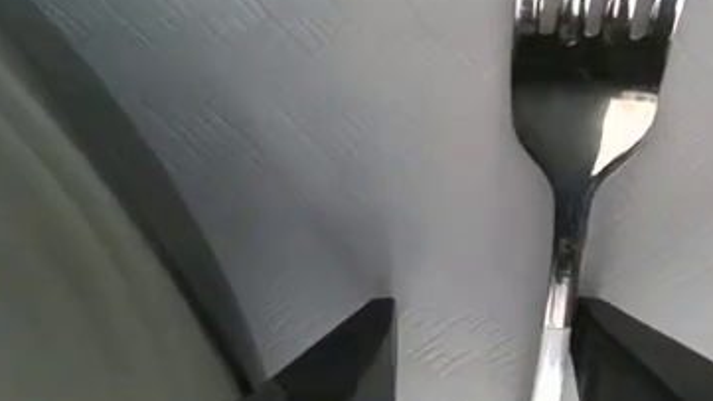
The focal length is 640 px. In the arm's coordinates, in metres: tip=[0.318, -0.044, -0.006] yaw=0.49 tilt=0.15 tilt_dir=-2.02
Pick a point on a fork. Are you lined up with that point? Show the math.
Fork: pixel (589, 56)
Spot straight below the gripper: (489, 319)
Error right in the image: about 0.012 m
Error up in the image: about 0.046 m
Image right, in the arm's axes = (cos(yaw), sin(yaw)) = (cos(0.49), sin(0.49)) = (0.882, 0.471)
Image up, in the arm's axes = (-sin(yaw), cos(yaw)) = (-0.471, 0.882)
Move = error right * image right + error up * image up = 0.012 * (0.882, 0.471) + 0.046 * (-0.471, 0.882) = (-0.011, 0.046) m
Target = tip + move = (0.318, -0.044) + (-0.011, 0.046) = (0.307, 0.002) m
Length of the move = sqrt((-0.011)^2 + 0.046^2) = 0.047 m
Lined up (within 0.02 m)? 0.047 >= 0.02, so no
